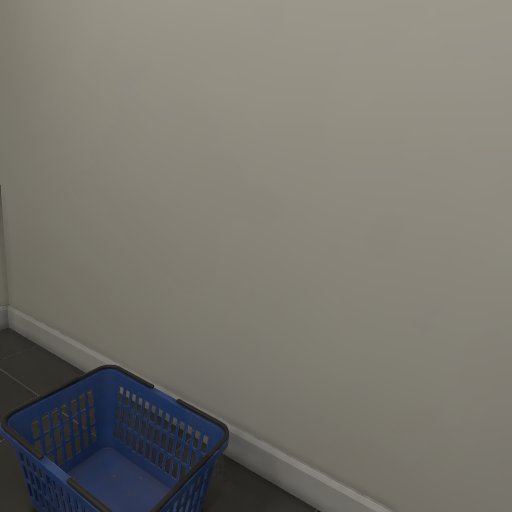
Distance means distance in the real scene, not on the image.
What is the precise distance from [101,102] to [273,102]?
0.575 metres

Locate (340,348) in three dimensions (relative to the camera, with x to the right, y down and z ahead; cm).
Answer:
(19.1, 20.9, 84.2)

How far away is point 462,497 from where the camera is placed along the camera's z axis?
0.761 m

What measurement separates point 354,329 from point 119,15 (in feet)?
3.322

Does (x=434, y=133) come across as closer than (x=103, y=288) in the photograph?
Yes

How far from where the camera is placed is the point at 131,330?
120.9 cm

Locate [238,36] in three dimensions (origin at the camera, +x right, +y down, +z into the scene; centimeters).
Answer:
(-3.9, -49.2, 83.5)

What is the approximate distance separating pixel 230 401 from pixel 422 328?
1.858ft

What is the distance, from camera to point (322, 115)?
0.770 meters

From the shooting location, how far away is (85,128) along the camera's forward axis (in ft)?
3.776

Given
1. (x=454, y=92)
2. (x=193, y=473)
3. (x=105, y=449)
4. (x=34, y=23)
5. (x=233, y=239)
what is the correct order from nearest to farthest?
(x=454, y=92)
(x=193, y=473)
(x=233, y=239)
(x=105, y=449)
(x=34, y=23)

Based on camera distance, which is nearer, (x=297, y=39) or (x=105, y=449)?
(x=297, y=39)

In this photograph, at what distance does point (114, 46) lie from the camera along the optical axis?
3.380 feet

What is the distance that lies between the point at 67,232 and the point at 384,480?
1.201 m

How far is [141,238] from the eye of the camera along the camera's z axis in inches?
43.69

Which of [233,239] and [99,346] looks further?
[99,346]

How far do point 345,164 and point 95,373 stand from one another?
2.701 feet

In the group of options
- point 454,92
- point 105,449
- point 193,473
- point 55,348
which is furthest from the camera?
point 55,348

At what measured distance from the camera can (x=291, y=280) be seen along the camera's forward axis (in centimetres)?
87.5

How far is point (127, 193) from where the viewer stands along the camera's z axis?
3.630 feet

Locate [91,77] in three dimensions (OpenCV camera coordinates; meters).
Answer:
(-0.485, -0.526, 1.098)

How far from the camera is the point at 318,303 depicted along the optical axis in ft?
2.789

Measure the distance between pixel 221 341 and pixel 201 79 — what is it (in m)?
0.673
